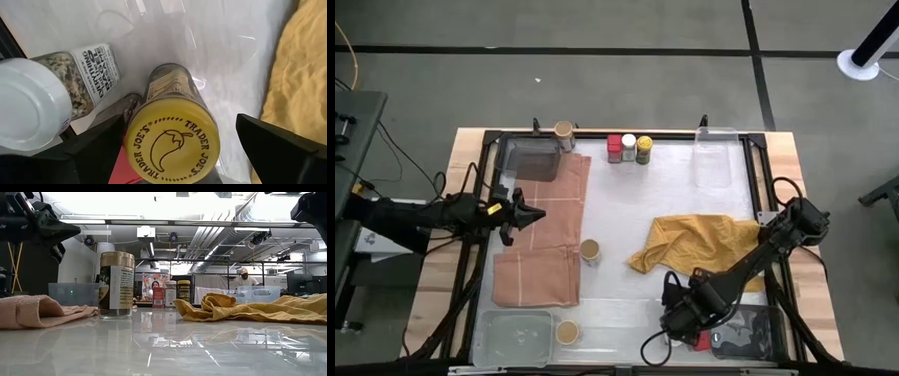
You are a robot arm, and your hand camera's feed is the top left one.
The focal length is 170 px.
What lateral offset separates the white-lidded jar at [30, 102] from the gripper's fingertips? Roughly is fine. Maybe 0.07 m to the left.
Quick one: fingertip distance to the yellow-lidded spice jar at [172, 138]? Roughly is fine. 0.03 m.
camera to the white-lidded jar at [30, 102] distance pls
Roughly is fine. Somewhere near 0.08 m.
